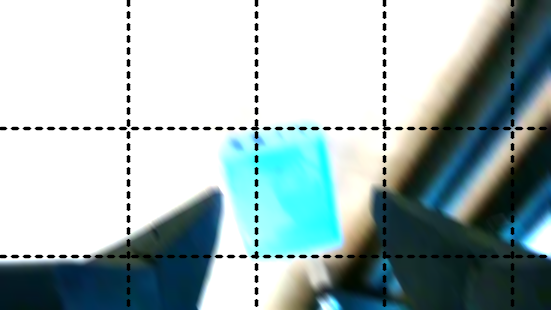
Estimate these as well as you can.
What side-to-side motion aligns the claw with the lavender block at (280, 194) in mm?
Left: 8mm
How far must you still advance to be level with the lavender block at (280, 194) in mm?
Approximately 12mm
